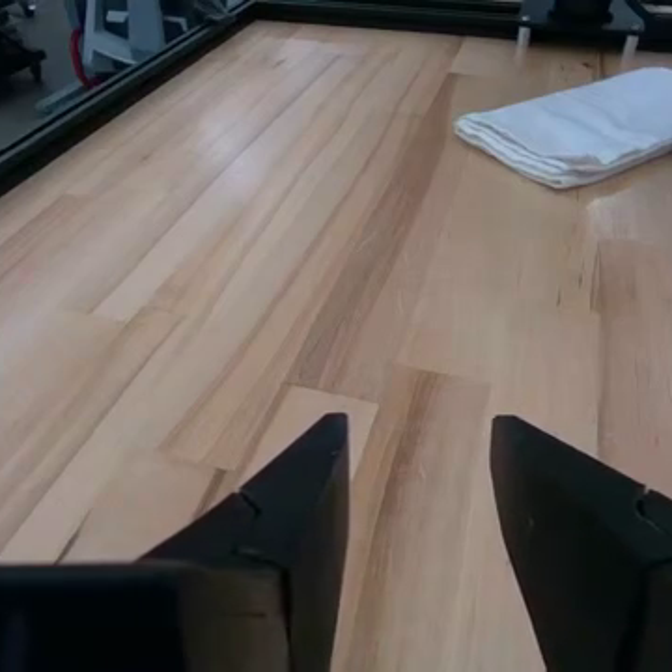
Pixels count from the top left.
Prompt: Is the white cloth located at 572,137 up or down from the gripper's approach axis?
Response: up

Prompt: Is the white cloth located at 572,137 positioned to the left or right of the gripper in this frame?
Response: right

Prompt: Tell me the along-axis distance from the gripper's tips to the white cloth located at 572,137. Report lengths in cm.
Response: 37.2 cm

